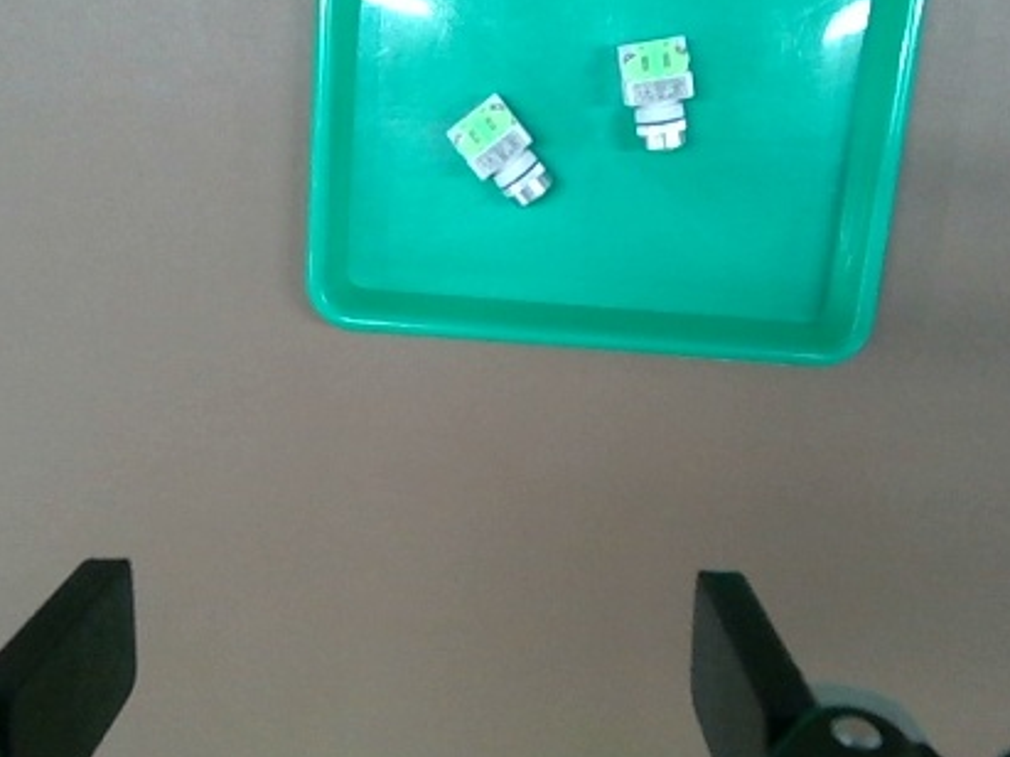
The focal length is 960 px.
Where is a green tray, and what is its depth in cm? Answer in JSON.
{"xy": [738, 244], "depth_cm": 58.1}
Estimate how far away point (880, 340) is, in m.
0.593
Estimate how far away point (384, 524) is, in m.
0.628
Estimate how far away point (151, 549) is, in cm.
63.6
